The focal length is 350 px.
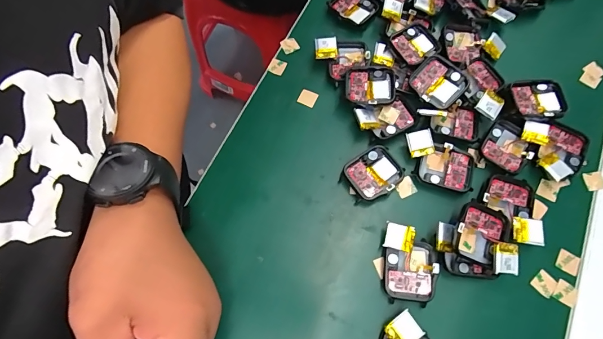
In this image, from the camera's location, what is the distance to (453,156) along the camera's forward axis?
11.51 inches

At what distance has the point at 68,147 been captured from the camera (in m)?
0.192

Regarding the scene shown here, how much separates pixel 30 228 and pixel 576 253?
1.224ft

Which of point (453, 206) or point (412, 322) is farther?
point (453, 206)

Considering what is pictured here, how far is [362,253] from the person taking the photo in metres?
0.275

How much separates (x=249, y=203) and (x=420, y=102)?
0.550ft

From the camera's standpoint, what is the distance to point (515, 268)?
250 mm

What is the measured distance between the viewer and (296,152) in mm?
307

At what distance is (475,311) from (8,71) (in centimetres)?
31.7

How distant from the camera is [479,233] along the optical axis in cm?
26.1

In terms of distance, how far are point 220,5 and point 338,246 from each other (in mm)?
694

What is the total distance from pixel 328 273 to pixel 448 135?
0.150m

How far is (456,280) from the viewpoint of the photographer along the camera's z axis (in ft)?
0.874

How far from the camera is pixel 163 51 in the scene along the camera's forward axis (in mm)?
312

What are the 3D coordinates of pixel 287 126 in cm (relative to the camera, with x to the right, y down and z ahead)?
(-1.2, -3.9, 31.6)

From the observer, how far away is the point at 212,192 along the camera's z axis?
29.1cm

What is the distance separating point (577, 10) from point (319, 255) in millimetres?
367

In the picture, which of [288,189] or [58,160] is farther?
[288,189]

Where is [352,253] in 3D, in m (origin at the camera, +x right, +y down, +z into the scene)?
(0.040, 0.066, 0.275)

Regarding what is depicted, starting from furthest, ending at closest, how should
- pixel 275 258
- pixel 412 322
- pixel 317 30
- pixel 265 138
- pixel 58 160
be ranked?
pixel 317 30
pixel 265 138
pixel 275 258
pixel 412 322
pixel 58 160

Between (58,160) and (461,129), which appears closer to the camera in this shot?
(58,160)

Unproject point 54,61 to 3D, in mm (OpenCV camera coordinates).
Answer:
(-122, -53, 174)

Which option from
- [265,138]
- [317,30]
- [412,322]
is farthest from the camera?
[317,30]
